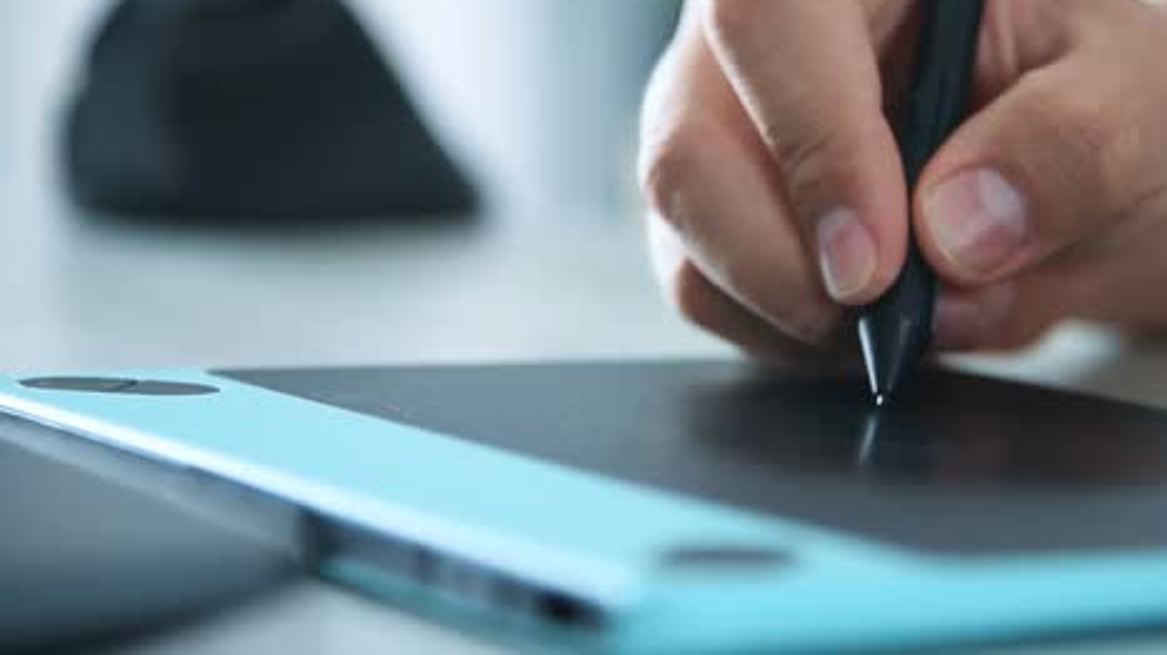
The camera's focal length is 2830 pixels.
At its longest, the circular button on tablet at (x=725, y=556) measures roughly 15mm.
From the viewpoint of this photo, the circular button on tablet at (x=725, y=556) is 312mm away.
